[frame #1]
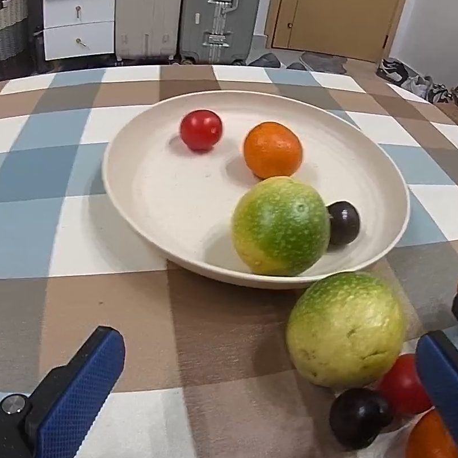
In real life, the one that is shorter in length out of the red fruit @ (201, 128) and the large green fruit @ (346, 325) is the red fruit.
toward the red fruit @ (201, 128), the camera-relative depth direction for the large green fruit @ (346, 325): farther
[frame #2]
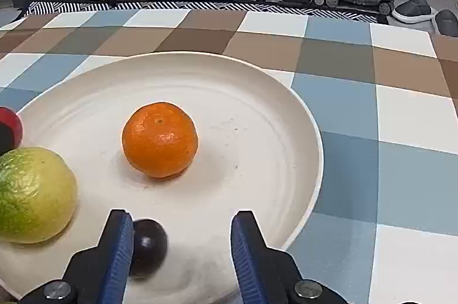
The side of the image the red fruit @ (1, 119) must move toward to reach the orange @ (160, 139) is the right.
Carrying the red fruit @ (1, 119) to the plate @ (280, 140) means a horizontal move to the right in the frame.
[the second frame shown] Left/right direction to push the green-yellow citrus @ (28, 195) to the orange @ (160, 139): right.
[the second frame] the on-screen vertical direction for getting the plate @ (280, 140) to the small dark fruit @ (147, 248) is down
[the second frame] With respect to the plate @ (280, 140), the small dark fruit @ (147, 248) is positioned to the left in the frame.
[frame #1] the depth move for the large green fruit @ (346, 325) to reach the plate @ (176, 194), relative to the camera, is farther
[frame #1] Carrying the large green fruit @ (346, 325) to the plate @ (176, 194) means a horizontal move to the left in the frame.
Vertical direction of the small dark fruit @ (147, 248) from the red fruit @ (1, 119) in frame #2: down
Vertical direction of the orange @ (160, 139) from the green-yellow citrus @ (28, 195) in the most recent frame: up
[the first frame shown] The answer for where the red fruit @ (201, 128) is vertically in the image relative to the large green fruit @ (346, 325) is up.
